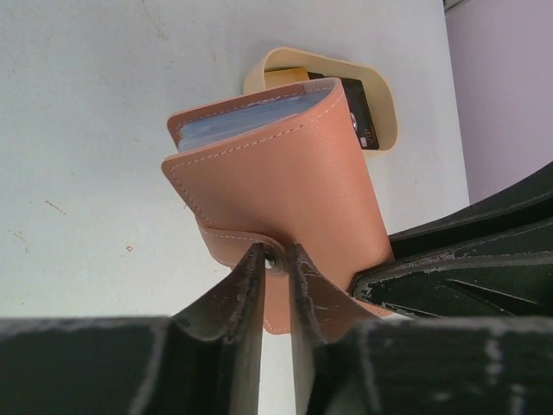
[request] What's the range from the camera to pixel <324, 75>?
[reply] around 16.3 in
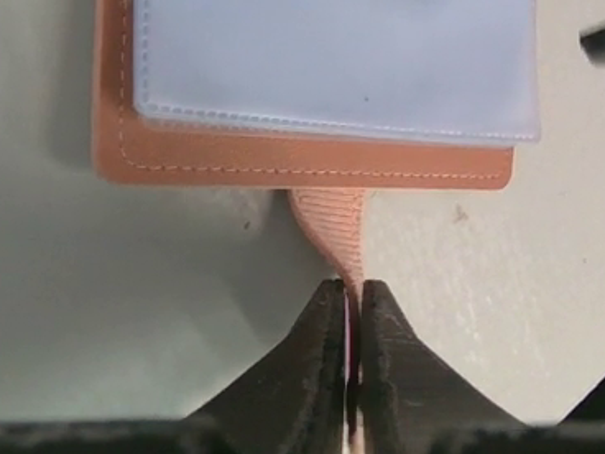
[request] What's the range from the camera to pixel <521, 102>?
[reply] around 6.3 in
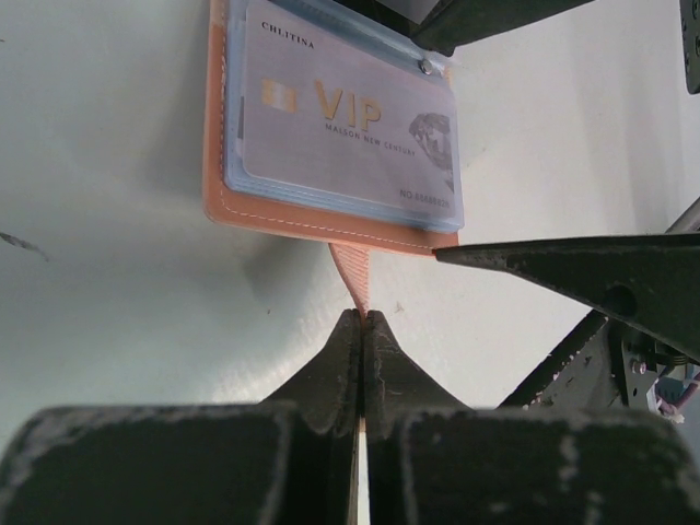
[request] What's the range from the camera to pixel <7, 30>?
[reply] around 4.5 in
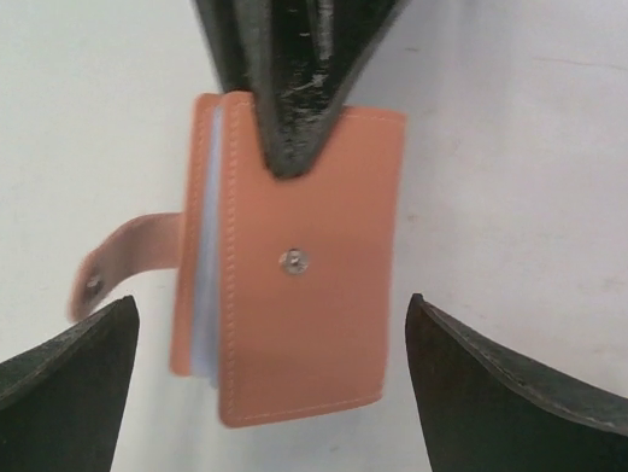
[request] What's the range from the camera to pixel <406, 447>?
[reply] around 12.5 in
